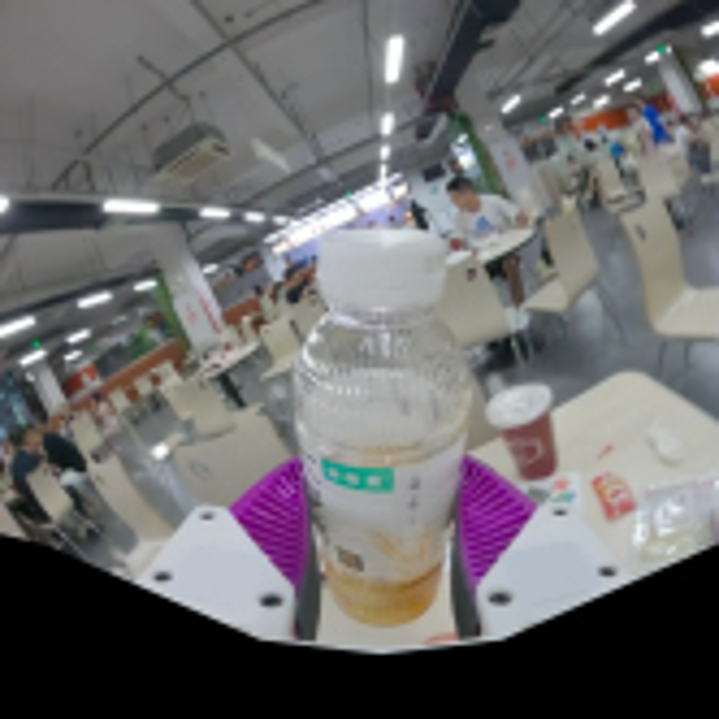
<question>The spot at pixel (x=669, y=500) is how far from the camera?</question>
<answer>Around 1.0 feet</answer>
<question>Tell me how far into the scene the spot at pixel (x=404, y=296) sits, measured from the camera.</question>
<answer>Around 0.3 feet</answer>
<question>Compute the depth of the spot at pixel (x=335, y=378) in camera coordinates.</question>
<answer>Around 0.3 feet</answer>
<question>Give the 3D distance separating the spot at pixel (x=357, y=88) and the spot at pixel (x=97, y=318).</question>
<answer>Around 23.0 feet</answer>
<question>Is the spot at pixel (x=357, y=88) less than 8.4 feet away from where the picture was taken?</question>
<answer>No</answer>
<question>Estimate how far from the lens the spot at pixel (x=508, y=75) is.</question>
<answer>Around 17.9 feet</answer>
<question>Distance, the spot at pixel (x=669, y=500) to the spot at pixel (x=335, y=218)?</question>
<answer>Around 25.9 feet</answer>
<question>What's the camera's distance to the spot at pixel (x=97, y=318)?</question>
<answer>Around 22.4 feet</answer>
